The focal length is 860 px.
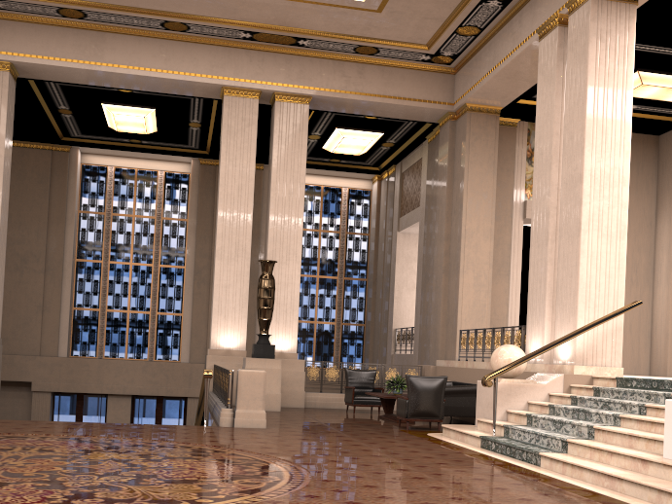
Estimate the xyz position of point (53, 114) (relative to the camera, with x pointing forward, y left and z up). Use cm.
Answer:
(2106, 672, 325)

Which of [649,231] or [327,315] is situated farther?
[327,315]

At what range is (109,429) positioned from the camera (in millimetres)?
10634

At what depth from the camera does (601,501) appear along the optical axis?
6.58 meters

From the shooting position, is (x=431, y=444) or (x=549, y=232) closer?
(x=431, y=444)

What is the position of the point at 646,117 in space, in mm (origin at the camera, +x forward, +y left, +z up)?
(18428, -6601, 2849)

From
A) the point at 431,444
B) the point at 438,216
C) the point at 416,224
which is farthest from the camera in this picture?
the point at 416,224

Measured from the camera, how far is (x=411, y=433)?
477 inches

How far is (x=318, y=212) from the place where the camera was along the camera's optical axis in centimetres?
2530

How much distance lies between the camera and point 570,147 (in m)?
12.4

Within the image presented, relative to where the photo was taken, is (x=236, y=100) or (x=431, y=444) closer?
(x=431, y=444)

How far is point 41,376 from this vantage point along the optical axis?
22442mm

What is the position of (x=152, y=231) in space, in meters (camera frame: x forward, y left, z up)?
(24.36, 5.15, 0.56)

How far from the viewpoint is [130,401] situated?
22972mm

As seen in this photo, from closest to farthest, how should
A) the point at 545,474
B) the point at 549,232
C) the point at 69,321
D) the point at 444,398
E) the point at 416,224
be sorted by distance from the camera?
the point at 545,474 → the point at 549,232 → the point at 444,398 → the point at 416,224 → the point at 69,321

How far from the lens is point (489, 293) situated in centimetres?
1750

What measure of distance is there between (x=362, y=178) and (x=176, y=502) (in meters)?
20.3

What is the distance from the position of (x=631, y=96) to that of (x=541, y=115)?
1.67 metres

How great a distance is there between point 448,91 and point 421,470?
11.8m

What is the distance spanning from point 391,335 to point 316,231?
4.27 m

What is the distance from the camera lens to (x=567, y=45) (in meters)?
12.8

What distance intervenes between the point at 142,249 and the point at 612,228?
50.7ft

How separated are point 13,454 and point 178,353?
16325 millimetres
